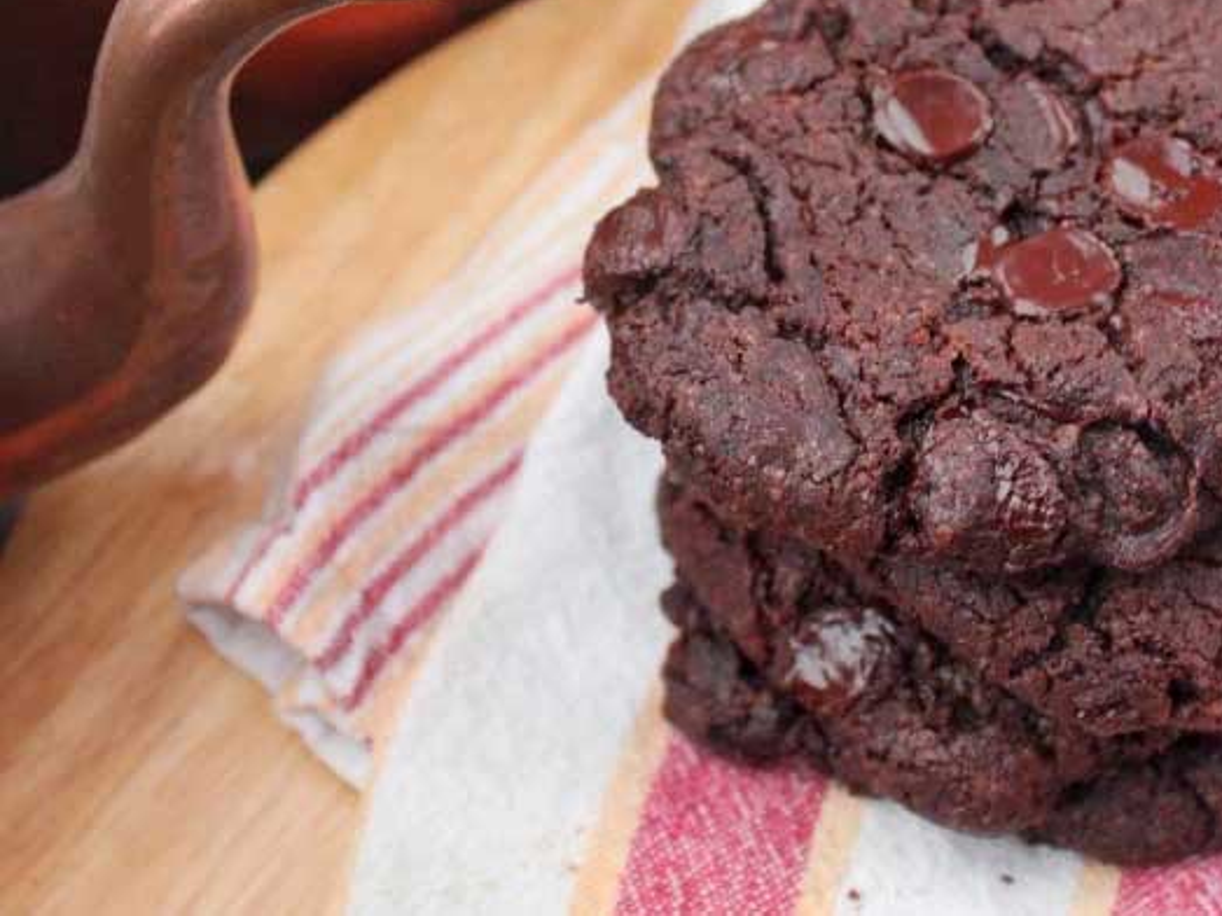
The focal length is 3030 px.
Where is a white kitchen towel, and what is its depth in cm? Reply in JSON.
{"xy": [426, 440], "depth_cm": 39.1}
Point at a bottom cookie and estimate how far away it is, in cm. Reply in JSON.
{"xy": [1008, 767], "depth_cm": 33.9}
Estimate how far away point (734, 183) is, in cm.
33.9
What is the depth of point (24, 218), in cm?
34.3
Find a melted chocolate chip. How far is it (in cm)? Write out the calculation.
Pixel: (1047, 269)
Endpoints: (973, 262), (1122, 276)
Size in the image = sqrt((1122 - 973)^2 + (276 - 262)^2) = 150 px
Real size ≈ 1.6 cm
Depth = focal length * real size / size in the image = 3030 * 1.6 / 150 = 32.3 cm
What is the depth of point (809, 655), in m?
0.344
